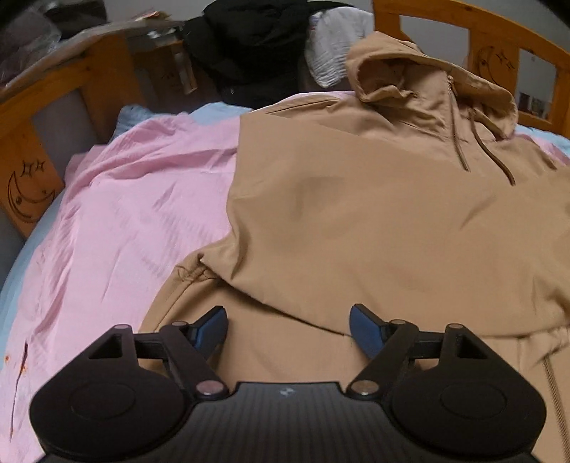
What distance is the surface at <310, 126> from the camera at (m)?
0.26 m, roughly.
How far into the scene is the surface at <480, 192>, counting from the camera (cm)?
About 22 cm from the camera.
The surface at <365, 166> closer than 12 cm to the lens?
No
